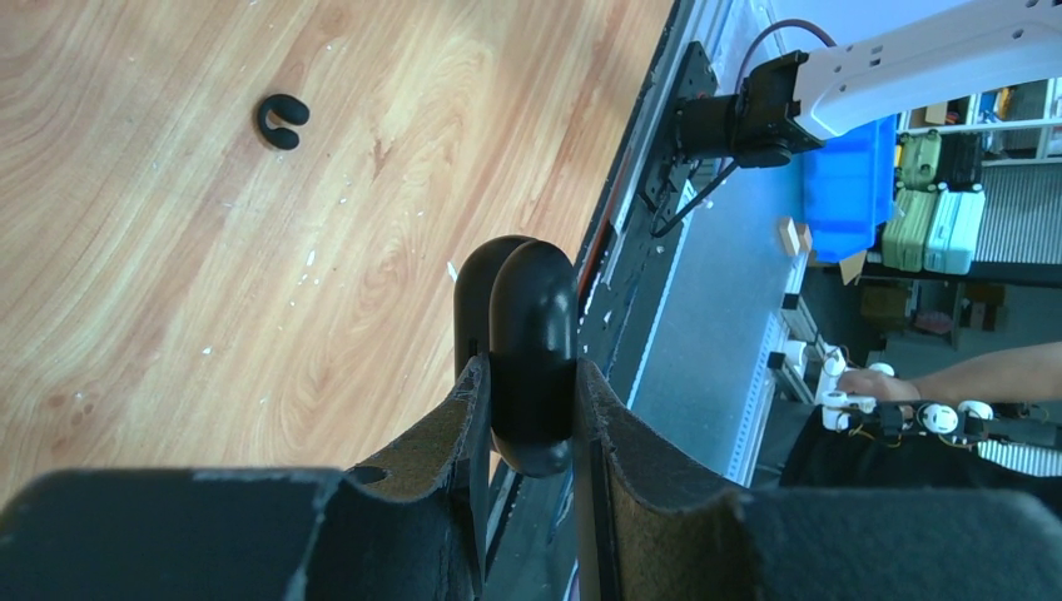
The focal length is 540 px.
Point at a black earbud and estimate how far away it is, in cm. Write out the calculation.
Location: (282, 105)
Opposite edges: (271, 142), (290, 96)
Span in the image = sqrt((290 - 271)^2 + (142 - 96)^2) = 50 px
Actual span ≈ 2.5 cm
Distance from the camera = focal length * actual span / span in the image = 540 * 2.5 / 50 = 27.0 cm
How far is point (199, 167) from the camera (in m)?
0.254
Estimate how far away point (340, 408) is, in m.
0.324
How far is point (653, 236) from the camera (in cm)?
57.0
